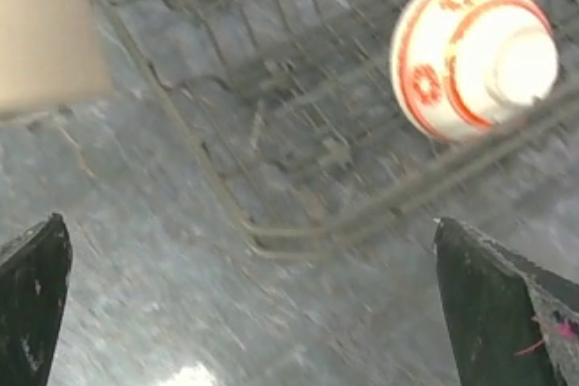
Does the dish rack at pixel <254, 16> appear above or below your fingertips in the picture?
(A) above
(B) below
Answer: A
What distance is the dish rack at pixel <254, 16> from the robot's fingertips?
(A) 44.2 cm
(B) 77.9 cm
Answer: A
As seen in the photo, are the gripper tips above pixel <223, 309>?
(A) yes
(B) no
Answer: A
